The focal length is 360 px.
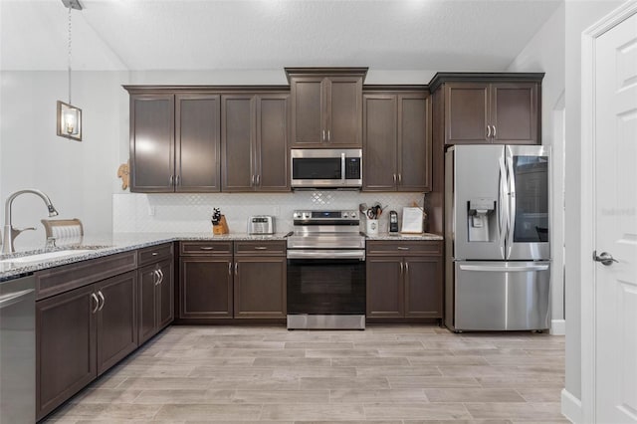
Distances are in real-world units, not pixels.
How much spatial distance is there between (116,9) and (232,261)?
2.71 m

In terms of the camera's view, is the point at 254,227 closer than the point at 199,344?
No

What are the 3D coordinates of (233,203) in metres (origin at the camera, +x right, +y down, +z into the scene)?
(-1.04, -0.10, 4.41)

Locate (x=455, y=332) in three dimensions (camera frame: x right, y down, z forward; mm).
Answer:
(1348, 1191, 3570)

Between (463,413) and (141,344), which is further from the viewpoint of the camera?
(141,344)

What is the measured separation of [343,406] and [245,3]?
11.4 feet

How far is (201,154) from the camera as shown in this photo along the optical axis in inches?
160

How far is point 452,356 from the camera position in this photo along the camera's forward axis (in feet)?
9.82

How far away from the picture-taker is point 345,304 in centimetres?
368

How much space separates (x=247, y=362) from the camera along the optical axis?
2.88 meters

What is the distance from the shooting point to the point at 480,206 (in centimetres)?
351

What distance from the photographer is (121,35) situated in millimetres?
3861

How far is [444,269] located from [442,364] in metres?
1.13

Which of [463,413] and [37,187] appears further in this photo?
[37,187]

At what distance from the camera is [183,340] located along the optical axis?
336 centimetres

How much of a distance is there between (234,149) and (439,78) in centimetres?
231

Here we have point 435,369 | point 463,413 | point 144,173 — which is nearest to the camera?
point 463,413

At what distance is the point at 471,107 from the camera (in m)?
3.70

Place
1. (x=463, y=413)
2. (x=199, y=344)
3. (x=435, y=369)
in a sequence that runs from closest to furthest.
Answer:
(x=463, y=413), (x=435, y=369), (x=199, y=344)

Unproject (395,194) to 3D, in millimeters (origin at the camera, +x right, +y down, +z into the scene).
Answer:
(925, -209, 4348)

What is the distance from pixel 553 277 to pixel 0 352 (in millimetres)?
4248

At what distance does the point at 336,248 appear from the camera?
369 cm

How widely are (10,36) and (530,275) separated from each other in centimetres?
623
